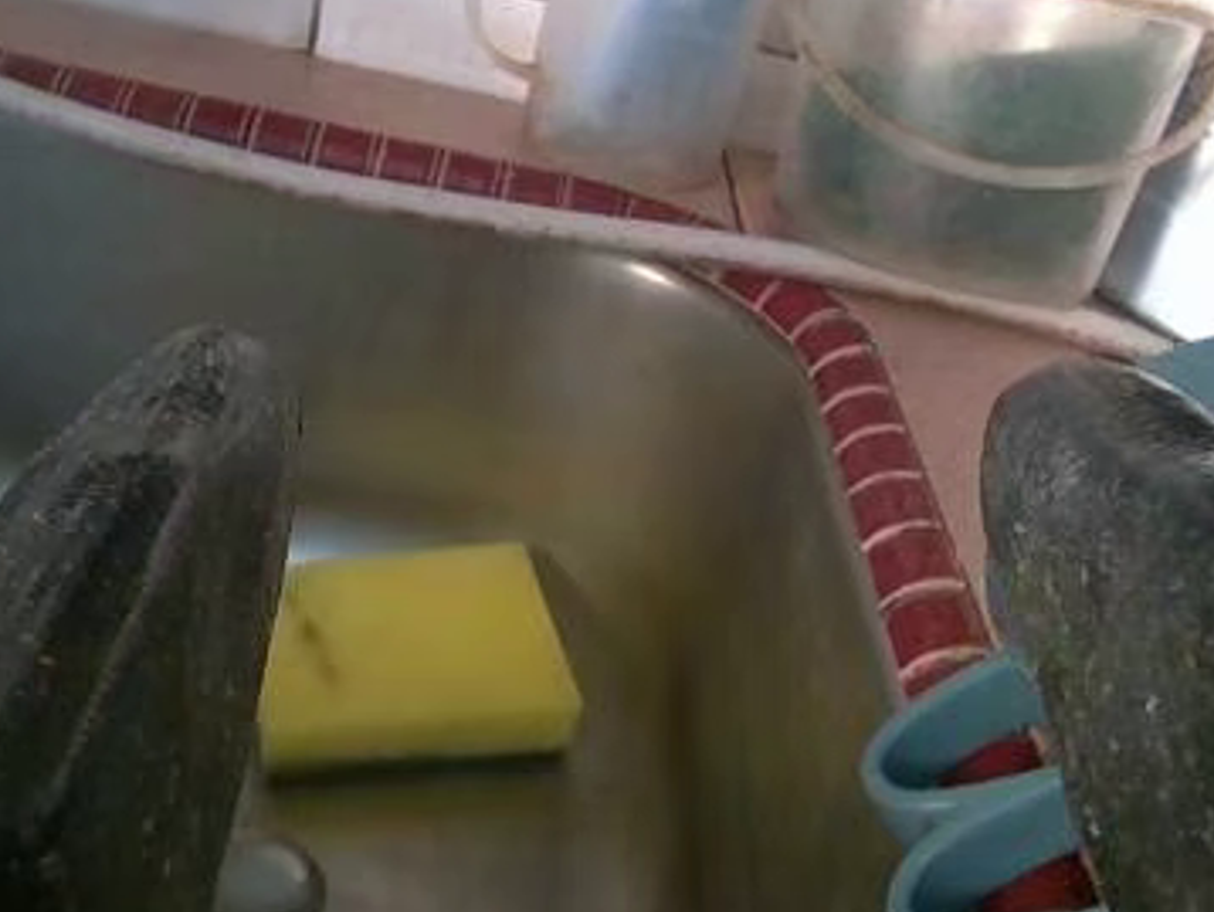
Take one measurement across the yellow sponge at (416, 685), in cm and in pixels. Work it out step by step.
Real span ~ 6.5 cm
Opposite edges: (406, 555), (423, 758)
Apparent span = sqrt((423 - 406)**2 + (758 - 555)**2) = 204 px
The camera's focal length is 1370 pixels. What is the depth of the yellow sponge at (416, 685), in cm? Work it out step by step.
Depth = focal length * real span / apparent span = 1370 * 6.5 / 204 = 43.7 cm
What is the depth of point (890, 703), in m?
0.255
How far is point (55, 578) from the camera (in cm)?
6.6
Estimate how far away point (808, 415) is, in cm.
35.2
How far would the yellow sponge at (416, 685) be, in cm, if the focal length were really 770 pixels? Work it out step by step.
Depth = focal length * real span / apparent span = 770 * 6.5 / 204 = 24.5 cm
